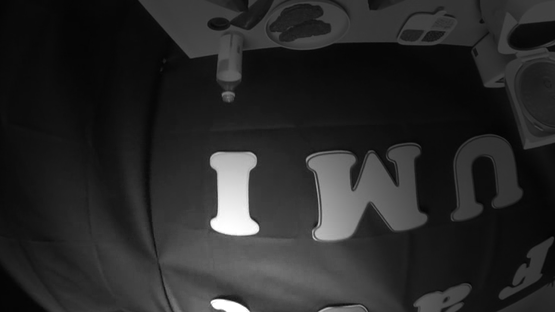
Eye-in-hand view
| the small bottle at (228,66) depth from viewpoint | 0.506 meters. |
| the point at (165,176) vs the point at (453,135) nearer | The point at (453,135). |
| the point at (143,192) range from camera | 0.820 meters. |
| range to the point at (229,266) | 0.774 meters. |
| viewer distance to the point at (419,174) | 0.662 meters. |
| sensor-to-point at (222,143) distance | 0.787 meters. |
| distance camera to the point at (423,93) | 0.663 meters. |
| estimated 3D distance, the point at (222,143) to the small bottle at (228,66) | 0.341 meters. |
